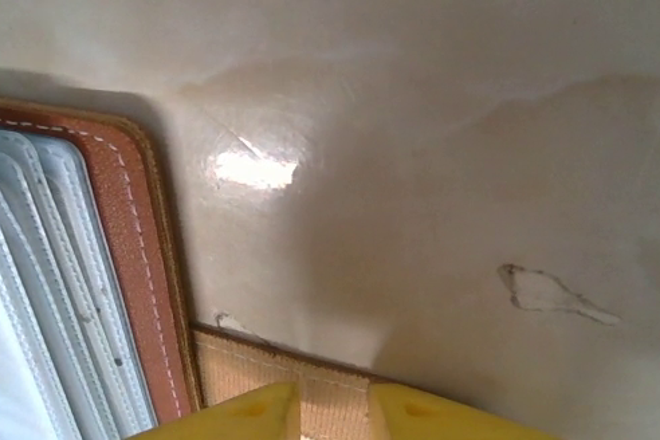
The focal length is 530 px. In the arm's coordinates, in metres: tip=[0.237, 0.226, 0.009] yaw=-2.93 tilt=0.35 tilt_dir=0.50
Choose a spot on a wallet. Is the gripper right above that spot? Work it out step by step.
Wallet: pixel (55, 342)
Going straight down, the gripper lands at: (341, 397)
Error right in the picture ≈ -0.047 m
Error up in the picture ≈ 0.012 m
Picture right, in the arm's axes = (cos(yaw), sin(yaw)) = (cos(-2.93), sin(-2.93)) = (-0.978, -0.210)
Picture up, in the arm's axes = (-sin(yaw), cos(yaw)) = (0.210, -0.978)
Move = error right × picture right + error up × picture up = -0.047 × (-0.978, -0.210) + 0.012 × (0.210, -0.978) = (0.048, -0.002) m
Goal = tip + move = (0.237, 0.226) + (0.048, -0.002) = (0.285, 0.224) m
Length of the move = √(0.048² + (-0.002)²) = 0.048 m
Lined up (within 0.02 m)? 0.048 ≥ 0.02, so no
